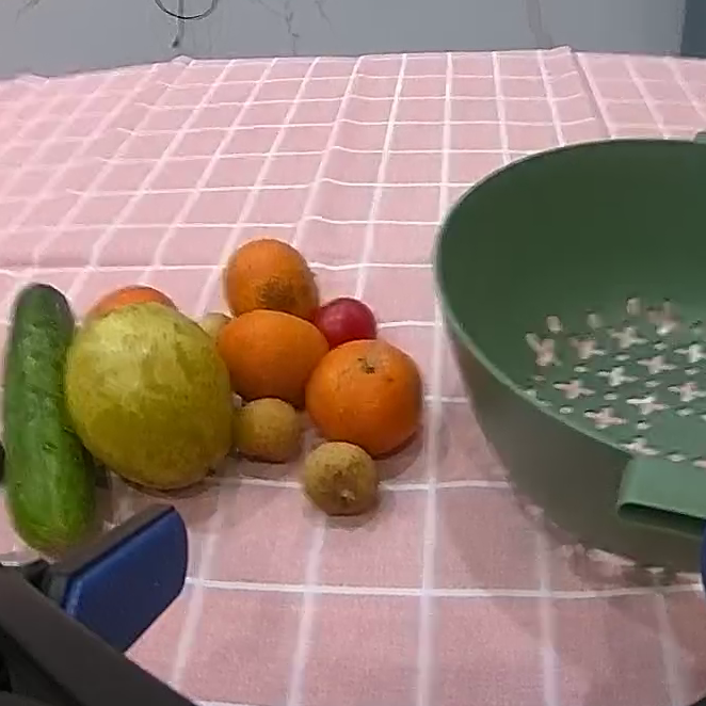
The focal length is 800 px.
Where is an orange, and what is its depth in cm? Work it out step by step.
Pixel: (366, 388)
Opposite edges: (311, 374), (420, 413)
Size in the image = √((420 − 311)² + (413 − 374)²) = 116 px
Real size ≈ 4.3 cm
Depth = focal length × real size / size in the image = 800 × 4.3 / 116 = 29.7 cm
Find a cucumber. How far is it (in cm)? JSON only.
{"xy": [46, 465], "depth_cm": 24.9}
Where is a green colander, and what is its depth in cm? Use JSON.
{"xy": [686, 331], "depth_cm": 35.2}
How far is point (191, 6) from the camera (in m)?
1.69
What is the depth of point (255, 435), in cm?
28.9
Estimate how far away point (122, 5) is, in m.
1.68
